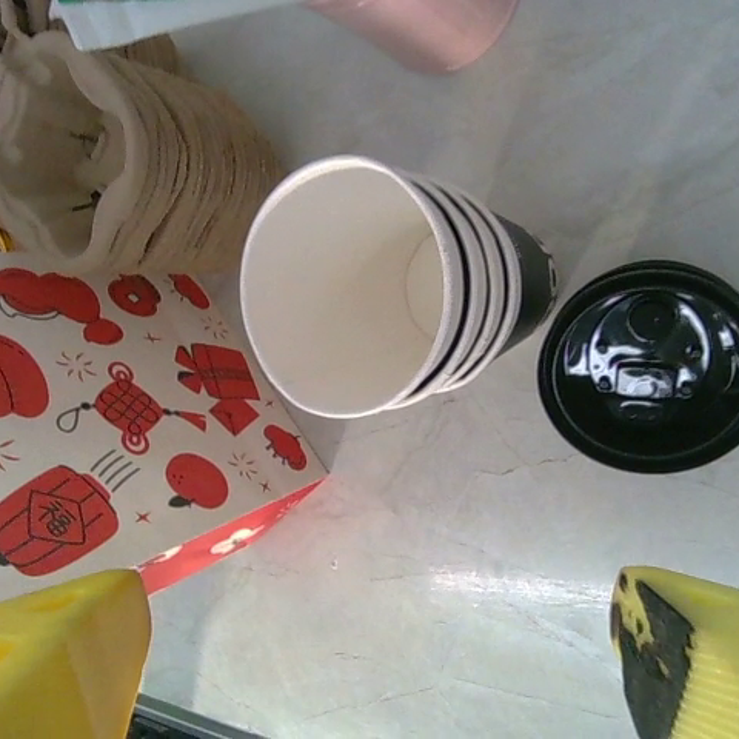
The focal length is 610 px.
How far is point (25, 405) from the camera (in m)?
0.29
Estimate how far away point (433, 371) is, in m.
0.21
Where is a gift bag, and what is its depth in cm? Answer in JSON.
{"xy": [79, 427], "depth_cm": 30.3}
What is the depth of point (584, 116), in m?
0.31
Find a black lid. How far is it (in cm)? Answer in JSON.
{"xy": [655, 370], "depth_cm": 26.6}
